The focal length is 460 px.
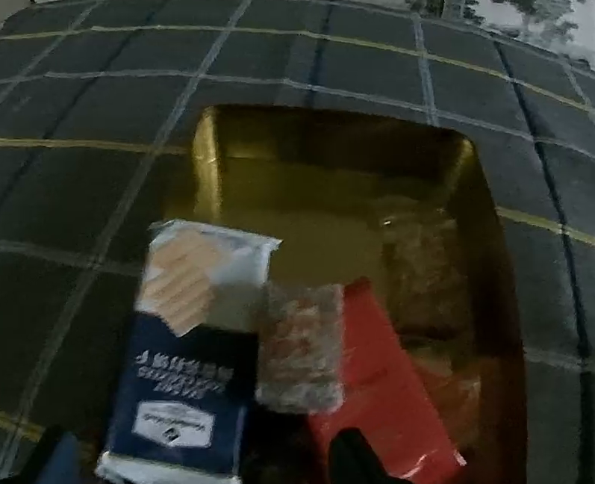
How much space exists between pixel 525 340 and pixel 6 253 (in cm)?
34.0

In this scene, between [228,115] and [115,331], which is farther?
[228,115]

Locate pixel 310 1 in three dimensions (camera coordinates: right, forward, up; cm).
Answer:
(3.1, 53.4, 30.7)

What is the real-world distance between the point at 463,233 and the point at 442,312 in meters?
0.060

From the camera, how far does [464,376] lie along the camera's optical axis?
193mm

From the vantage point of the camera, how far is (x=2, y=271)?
257 millimetres

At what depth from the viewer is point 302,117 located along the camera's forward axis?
0.291 metres

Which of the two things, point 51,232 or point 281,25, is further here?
point 281,25

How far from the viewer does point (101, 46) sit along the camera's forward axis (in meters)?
0.452

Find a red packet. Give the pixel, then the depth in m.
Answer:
[384,399], 0.179 m

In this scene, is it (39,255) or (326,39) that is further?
(326,39)

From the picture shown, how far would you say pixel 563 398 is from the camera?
0.750 ft

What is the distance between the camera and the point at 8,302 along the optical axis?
243 millimetres

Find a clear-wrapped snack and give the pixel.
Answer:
(302, 347)

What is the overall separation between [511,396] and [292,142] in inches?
8.11

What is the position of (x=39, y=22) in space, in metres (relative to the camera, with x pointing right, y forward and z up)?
(-0.335, 0.519, 0.326)

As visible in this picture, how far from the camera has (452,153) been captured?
29.3 centimetres

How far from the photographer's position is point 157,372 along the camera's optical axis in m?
0.169

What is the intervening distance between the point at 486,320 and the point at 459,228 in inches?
3.03
